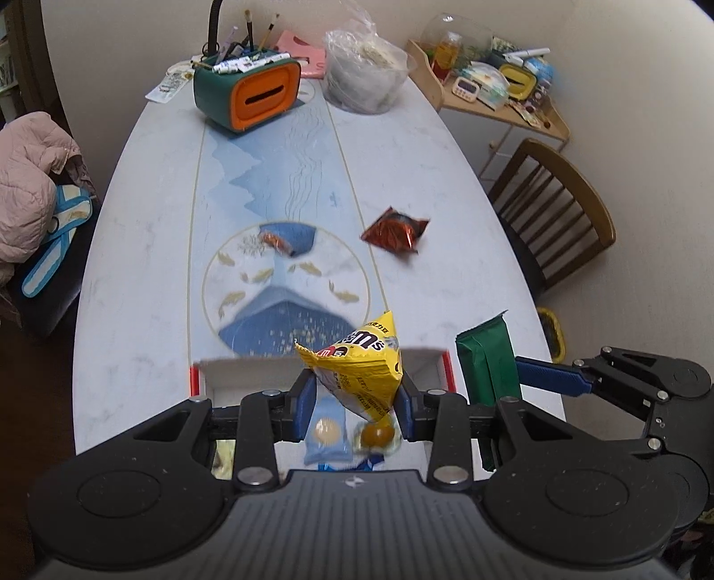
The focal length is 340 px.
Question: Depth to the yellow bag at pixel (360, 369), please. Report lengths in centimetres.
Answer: ~13.3 centimetres

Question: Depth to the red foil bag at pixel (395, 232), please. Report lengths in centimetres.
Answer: ~52.6 centimetres

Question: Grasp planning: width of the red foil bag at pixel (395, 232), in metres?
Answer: ~0.078 metres

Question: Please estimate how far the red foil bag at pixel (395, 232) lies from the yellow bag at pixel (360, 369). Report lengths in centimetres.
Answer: ~42.0 centimetres

